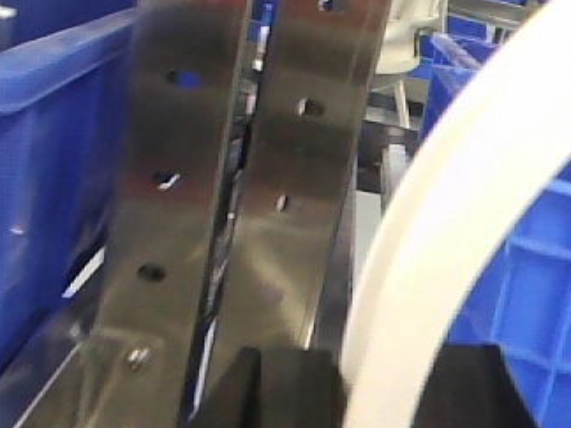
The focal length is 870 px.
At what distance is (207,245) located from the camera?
39.9 cm

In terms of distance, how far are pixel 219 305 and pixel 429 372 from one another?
332 millimetres

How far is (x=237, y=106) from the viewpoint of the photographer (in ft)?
1.220

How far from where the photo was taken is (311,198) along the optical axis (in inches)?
15.53

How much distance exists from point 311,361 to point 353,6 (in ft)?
0.888

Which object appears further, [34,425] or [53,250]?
[53,250]

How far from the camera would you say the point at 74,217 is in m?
0.442

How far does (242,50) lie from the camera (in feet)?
1.177

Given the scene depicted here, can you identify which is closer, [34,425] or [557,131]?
[557,131]

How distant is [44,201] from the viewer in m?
0.398

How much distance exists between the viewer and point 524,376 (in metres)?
0.376

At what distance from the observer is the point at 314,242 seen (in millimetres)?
405

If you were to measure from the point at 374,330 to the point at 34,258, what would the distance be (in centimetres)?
33.5

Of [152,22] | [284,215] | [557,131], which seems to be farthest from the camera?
[284,215]

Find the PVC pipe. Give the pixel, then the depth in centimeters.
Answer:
[462, 124], 9.9 centimeters

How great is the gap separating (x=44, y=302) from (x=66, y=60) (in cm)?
14.7

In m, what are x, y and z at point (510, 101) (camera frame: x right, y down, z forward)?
(0.025, -0.013, 0.095)

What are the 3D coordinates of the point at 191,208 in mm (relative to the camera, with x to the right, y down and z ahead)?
(-42, -3, 392)
